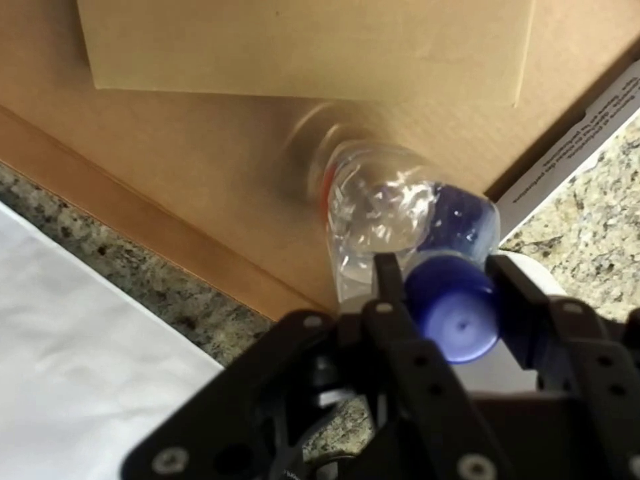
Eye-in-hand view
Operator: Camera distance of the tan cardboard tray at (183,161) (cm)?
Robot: Approximately 32.3cm
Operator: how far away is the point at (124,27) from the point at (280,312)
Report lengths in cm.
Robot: Approximately 19.6cm
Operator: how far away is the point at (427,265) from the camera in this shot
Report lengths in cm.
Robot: Approximately 16.2cm
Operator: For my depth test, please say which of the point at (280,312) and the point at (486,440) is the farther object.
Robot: The point at (280,312)
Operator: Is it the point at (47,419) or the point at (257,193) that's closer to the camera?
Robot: The point at (47,419)
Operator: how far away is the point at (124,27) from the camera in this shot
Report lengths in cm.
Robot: Approximately 26.1cm
